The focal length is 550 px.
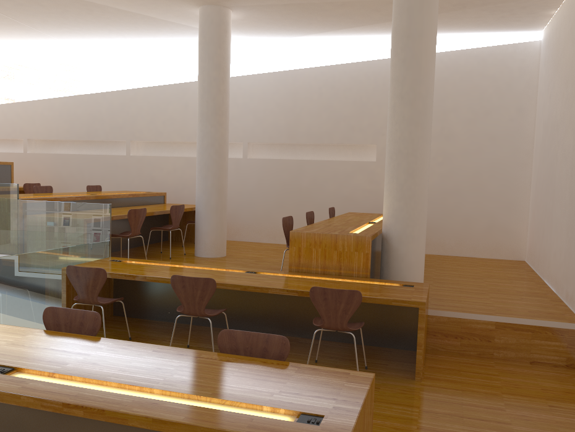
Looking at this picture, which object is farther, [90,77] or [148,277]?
[90,77]

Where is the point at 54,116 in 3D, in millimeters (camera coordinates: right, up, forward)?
(-4263, 1817, 10062)

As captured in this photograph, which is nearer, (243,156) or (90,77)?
(243,156)

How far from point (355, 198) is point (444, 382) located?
4.76 metres

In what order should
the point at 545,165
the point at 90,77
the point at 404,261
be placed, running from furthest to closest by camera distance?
the point at 90,77 → the point at 545,165 → the point at 404,261

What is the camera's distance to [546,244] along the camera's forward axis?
642 centimetres

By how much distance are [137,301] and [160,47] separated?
17.9ft

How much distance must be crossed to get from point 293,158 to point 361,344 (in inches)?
184

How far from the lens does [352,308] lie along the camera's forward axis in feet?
13.0

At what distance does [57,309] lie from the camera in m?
3.17

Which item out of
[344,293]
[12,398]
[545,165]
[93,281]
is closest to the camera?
[12,398]

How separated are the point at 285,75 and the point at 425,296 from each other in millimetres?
5511

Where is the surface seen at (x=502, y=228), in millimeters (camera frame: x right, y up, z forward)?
(3141, -177, 8014)

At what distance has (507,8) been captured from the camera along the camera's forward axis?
6549 millimetres

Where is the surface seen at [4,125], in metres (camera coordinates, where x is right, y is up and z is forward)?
(-5.35, 1.70, 10.39)

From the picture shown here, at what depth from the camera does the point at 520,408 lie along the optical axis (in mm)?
3654

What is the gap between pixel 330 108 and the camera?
339 inches

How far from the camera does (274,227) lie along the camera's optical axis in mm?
8996

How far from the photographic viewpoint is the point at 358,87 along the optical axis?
27.8 feet

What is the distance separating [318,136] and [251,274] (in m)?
4.26

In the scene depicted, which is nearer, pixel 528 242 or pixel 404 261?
pixel 404 261

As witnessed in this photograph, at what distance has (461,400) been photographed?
12.3ft

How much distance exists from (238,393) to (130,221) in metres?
4.28
